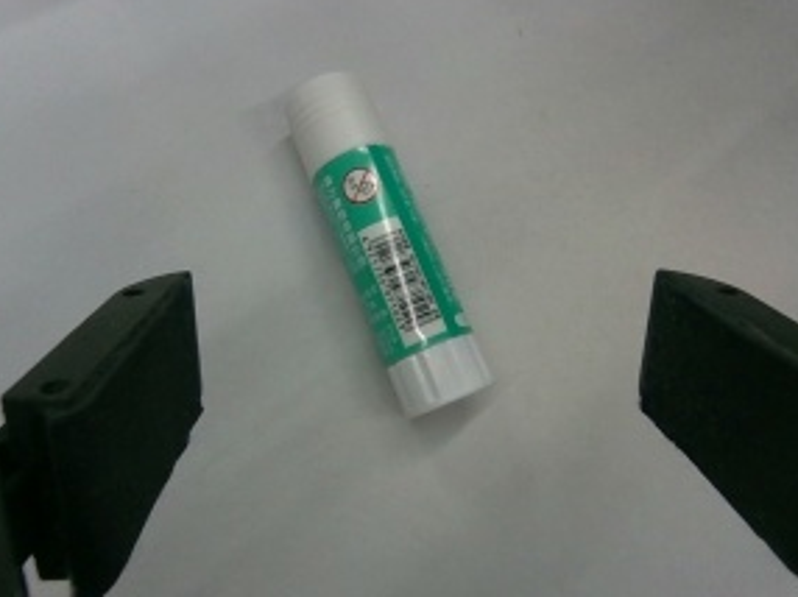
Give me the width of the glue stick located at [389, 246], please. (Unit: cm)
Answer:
The glue stick located at [389, 246] measures 2 cm across.
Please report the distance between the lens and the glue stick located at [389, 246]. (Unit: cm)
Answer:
The camera is separated from the glue stick located at [389, 246] by 15 cm.
